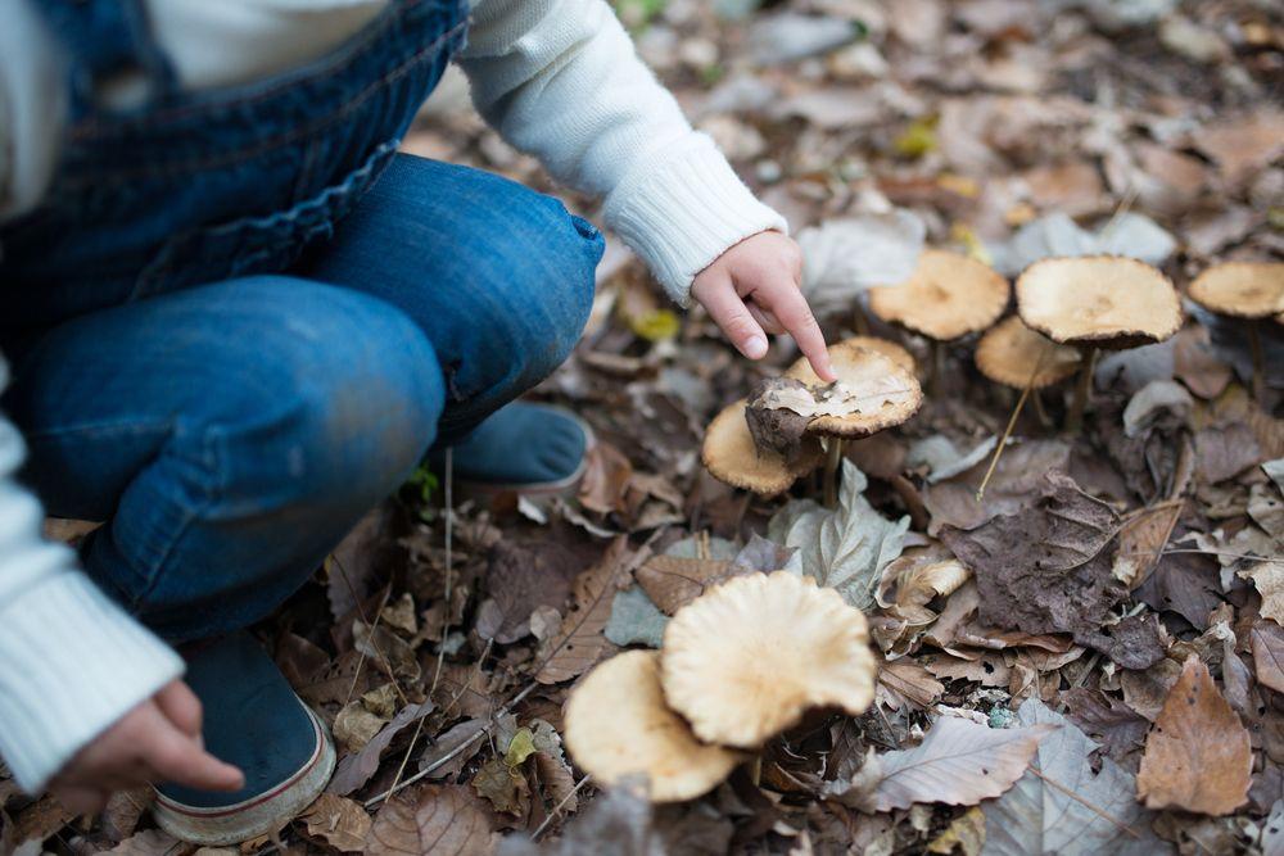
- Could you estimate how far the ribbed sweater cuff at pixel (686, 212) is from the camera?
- ~62.5 cm.
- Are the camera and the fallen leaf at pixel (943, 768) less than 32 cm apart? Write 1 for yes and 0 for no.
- 0
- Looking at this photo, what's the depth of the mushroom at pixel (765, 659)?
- ~51.8 cm.
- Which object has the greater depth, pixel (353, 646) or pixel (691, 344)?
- Pixel (691, 344).
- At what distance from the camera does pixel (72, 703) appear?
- ~45.7 cm.
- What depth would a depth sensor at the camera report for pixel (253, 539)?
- ~50.6 cm.
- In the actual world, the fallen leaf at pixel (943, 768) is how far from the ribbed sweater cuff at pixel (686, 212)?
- ~28.1 cm.
